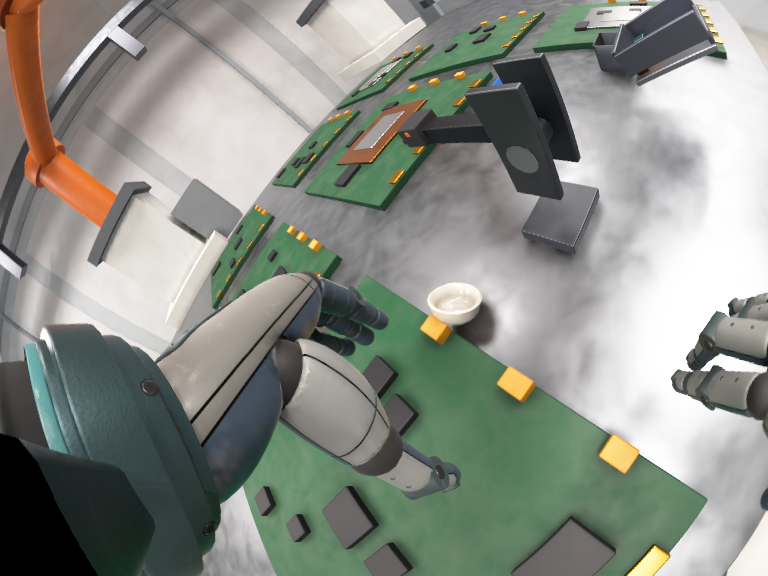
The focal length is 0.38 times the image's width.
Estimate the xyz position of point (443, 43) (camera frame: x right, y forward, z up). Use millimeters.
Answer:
(286, 1029, 1175)

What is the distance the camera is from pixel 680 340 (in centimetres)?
15.5

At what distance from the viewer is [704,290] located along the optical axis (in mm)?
150

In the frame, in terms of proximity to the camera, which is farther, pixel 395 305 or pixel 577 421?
pixel 395 305

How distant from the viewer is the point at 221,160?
226.8 cm

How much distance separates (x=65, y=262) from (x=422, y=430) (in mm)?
3444

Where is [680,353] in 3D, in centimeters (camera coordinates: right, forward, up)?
(25.4, 15.1, -5.6)

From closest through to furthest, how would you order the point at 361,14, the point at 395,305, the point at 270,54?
the point at 395,305
the point at 361,14
the point at 270,54

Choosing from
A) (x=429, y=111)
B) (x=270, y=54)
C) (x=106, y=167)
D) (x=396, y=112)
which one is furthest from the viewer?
(x=270, y=54)

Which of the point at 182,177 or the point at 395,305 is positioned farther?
the point at 182,177

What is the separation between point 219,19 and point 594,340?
3.48 metres

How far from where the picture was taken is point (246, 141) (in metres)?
2.33

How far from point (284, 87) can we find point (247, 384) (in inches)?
124.42

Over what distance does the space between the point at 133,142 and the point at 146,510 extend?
10.222ft

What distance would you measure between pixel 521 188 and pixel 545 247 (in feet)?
0.27

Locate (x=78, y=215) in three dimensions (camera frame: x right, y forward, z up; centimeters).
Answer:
(-286.8, 157.5, 68.1)

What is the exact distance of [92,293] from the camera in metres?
1.86

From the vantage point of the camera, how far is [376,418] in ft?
0.29

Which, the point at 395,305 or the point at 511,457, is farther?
the point at 395,305

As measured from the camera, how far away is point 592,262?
248mm

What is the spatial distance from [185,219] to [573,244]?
184.2 centimetres

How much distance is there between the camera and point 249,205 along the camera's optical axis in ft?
8.48

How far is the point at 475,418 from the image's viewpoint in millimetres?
240
